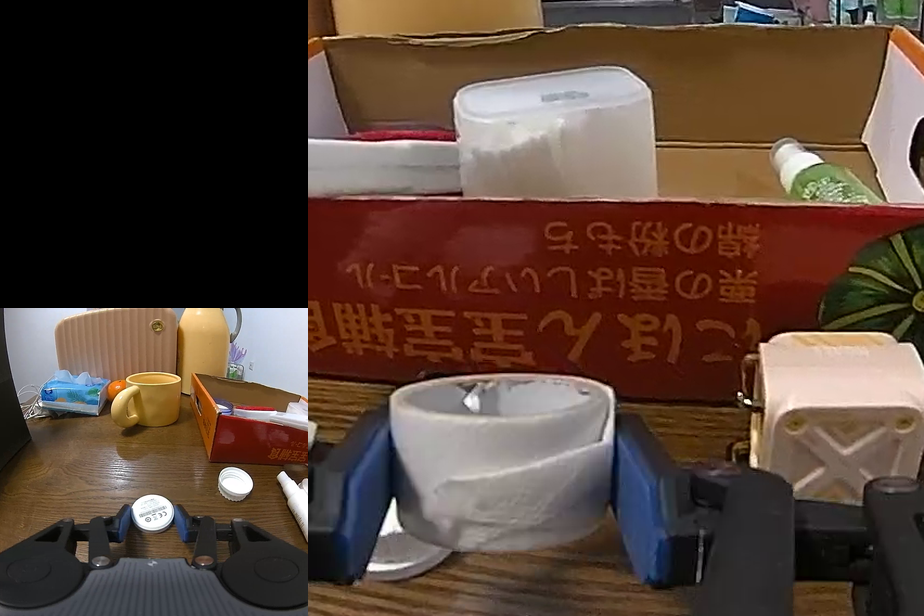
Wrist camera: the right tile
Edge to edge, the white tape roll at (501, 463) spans 3 centimetres.
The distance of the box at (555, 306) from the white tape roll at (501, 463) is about 12 centimetres.
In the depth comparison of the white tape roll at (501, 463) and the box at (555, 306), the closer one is the white tape roll.
